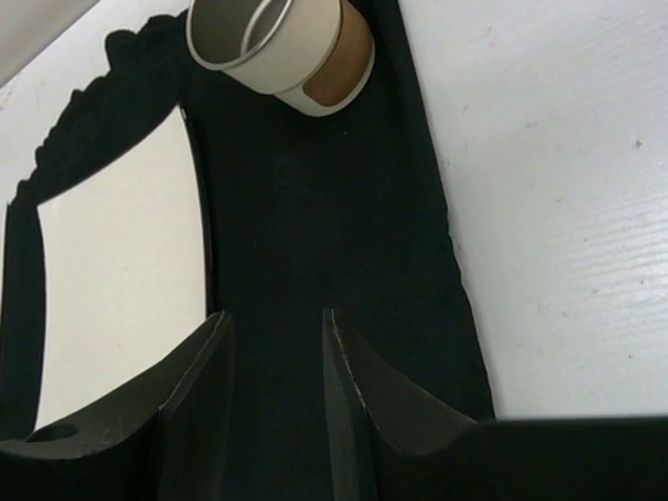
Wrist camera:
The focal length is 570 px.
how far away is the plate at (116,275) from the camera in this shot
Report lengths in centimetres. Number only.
40.6
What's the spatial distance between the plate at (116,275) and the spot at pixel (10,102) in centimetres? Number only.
35.9
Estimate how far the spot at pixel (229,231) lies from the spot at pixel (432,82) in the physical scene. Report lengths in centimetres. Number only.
14.8
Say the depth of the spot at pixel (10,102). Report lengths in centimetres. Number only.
62.5
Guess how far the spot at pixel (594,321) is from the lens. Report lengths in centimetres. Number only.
23.9
